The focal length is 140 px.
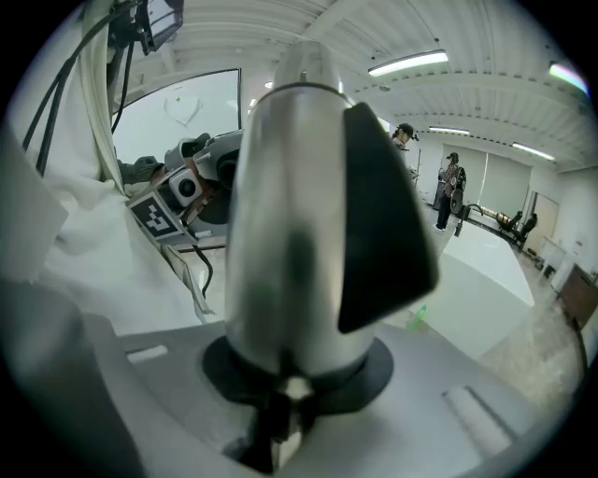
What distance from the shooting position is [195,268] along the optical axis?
141.4 cm

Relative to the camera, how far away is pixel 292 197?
62 mm

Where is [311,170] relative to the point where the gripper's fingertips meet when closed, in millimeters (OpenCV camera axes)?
(12, -85, -45)

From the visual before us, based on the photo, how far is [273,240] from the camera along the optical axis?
2.47 inches

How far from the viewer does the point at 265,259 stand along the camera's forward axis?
0.063 meters

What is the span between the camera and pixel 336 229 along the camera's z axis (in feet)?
0.199

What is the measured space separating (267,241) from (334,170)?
46 mm

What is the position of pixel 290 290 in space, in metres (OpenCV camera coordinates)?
(-0.005, 0.024, 0.061)

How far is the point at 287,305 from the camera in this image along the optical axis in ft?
0.200

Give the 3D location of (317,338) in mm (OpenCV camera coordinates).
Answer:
(8, 49, 59)

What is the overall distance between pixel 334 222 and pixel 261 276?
42 millimetres

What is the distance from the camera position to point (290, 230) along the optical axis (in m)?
0.062

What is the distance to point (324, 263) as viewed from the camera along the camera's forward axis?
0.198 feet

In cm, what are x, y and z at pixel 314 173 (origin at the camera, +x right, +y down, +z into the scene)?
(0.7, -3.0, 6.2)

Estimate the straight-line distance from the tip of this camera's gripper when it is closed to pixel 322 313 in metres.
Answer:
0.053

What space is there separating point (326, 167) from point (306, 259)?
0.044m

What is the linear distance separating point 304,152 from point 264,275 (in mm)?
62

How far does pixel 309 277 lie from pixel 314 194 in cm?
3.7

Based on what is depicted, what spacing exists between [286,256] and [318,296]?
23 mm

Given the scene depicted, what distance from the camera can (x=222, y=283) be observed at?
122.1cm
